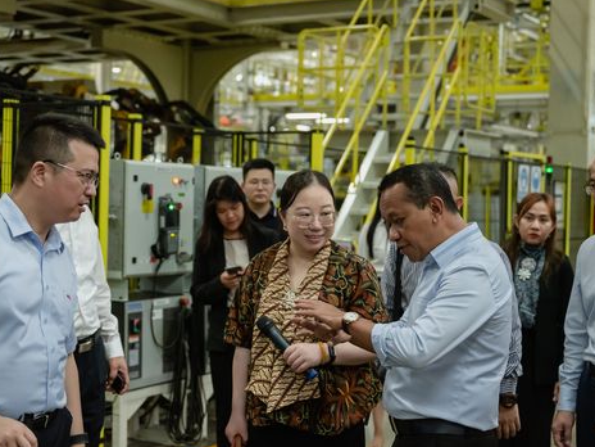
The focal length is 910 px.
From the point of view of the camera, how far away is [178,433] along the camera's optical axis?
674cm

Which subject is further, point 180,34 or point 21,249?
point 180,34

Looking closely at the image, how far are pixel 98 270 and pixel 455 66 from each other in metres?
8.27

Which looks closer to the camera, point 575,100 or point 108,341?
point 108,341

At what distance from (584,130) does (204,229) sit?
25.6ft

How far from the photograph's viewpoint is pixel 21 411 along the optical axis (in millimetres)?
2533

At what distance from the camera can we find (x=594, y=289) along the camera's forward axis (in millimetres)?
3867

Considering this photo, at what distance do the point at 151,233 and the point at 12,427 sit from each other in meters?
4.19

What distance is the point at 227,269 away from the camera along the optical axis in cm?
561

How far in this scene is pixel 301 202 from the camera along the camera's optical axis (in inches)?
133

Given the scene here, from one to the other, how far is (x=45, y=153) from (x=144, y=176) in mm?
3886

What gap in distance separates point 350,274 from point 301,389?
0.47 meters

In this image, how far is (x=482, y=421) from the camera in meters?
2.90

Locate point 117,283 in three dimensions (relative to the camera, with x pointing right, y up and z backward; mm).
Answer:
(-1301, -431, -6536)

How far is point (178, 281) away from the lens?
7086mm

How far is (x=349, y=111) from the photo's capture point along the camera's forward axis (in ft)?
43.0

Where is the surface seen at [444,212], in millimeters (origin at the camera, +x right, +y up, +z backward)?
(474, 35, -2940)

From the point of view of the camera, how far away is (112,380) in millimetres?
4047

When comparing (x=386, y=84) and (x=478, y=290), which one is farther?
(x=386, y=84)

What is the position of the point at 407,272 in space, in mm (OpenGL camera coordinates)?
(483, -218, -4016)

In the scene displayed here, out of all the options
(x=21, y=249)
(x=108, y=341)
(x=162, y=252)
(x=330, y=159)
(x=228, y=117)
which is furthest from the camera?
(x=228, y=117)

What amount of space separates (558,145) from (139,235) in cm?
768

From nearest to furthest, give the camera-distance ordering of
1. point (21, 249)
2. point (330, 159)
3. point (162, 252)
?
1. point (21, 249)
2. point (162, 252)
3. point (330, 159)
